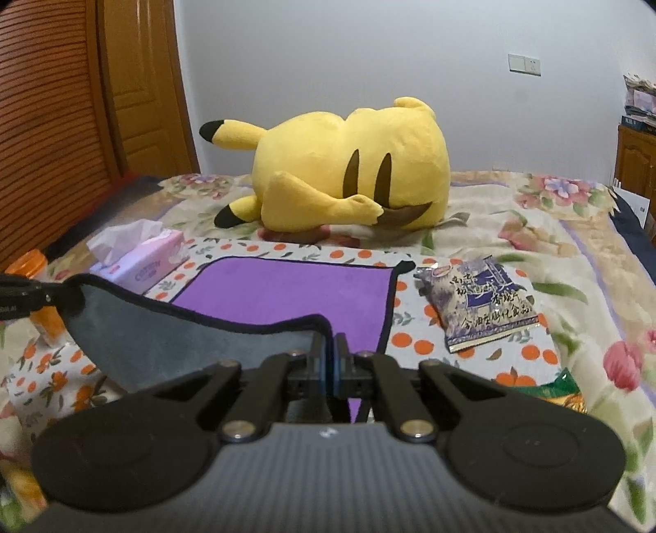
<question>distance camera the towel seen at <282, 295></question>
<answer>Roughly 377 millimeters from the viewpoint.</answer>
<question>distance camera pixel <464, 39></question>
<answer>Roughly 1038 millimeters from the viewpoint.</answer>
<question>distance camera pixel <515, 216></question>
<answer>Roughly 547 millimeters from the viewpoint.</answer>
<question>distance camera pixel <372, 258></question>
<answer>Roughly 440 millimeters from the viewpoint.</answer>
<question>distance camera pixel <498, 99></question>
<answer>Roughly 1144 millimeters from the viewpoint.</answer>
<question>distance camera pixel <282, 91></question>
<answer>Roughly 1475 millimeters from the viewpoint.</answer>
